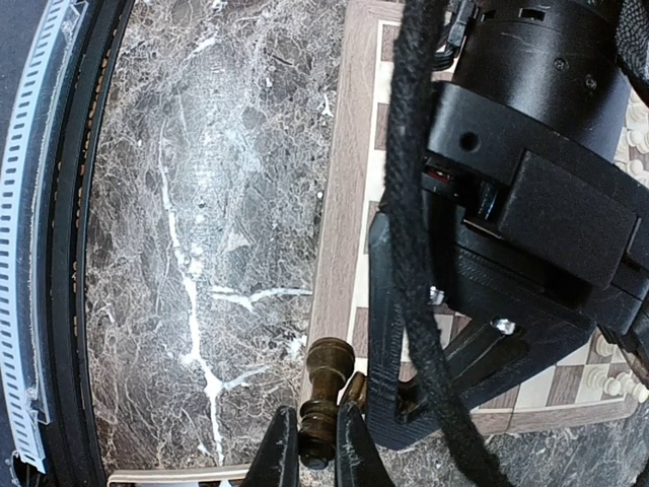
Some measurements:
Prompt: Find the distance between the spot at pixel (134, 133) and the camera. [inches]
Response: Around 9.0in

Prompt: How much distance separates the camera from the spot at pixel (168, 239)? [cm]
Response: Around 22.7cm

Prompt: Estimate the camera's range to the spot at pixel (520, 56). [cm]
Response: Around 6.6cm

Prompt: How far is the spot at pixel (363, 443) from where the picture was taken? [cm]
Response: Around 6.9cm

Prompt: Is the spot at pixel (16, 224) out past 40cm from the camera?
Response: No

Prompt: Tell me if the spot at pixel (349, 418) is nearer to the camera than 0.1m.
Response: Yes

